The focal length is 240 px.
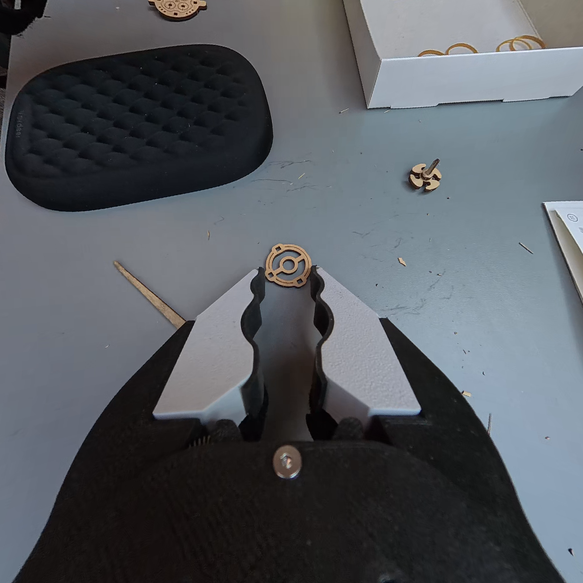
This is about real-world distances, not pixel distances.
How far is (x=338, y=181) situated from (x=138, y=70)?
172 mm

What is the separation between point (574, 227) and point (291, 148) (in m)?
0.196

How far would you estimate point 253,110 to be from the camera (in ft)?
0.569

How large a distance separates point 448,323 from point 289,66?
0.795 feet

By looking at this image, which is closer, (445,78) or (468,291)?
(468,291)

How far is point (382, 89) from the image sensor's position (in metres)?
0.181

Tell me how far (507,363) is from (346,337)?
0.118 meters

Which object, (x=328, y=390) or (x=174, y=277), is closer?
(x=328, y=390)

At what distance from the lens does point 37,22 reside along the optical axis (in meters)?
0.229

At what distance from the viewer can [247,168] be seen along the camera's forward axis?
17.4 centimetres

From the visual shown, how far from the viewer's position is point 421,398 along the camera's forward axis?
66 mm

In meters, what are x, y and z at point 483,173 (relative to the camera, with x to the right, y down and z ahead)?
(0.140, -0.086, 0.177)

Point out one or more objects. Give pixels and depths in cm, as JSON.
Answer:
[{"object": "peg", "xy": [425, 178], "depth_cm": 16.8}, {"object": "thin wooden stick", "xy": [148, 293], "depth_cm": 14.9}]

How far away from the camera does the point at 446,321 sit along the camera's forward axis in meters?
0.147

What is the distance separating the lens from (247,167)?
0.568 ft

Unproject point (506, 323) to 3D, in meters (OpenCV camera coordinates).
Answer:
(0.128, 0.019, 0.146)

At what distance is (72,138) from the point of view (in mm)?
165
